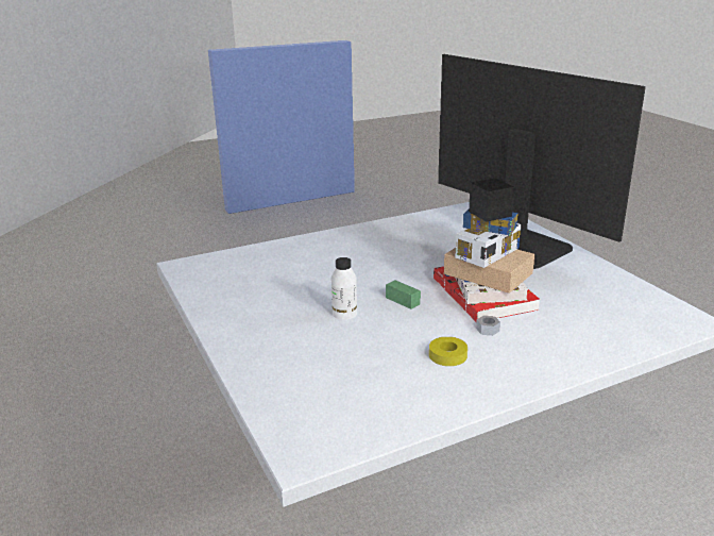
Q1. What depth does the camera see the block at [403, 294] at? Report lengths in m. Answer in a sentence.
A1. The camera is separated from the block at [403, 294] by 1.39 meters.

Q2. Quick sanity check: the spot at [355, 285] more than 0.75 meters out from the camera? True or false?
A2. True.

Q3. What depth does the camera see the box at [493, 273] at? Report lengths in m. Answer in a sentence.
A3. From the look of it, the box at [493, 273] is 1.35 meters from the camera.

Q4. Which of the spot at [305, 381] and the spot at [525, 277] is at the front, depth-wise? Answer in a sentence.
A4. In the depth comparison of the spot at [305, 381] and the spot at [525, 277], the closer one is the spot at [305, 381].

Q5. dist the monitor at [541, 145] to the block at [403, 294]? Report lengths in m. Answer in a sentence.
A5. The actual distance between the monitor at [541, 145] and the block at [403, 294] is close to 0.46 meters.

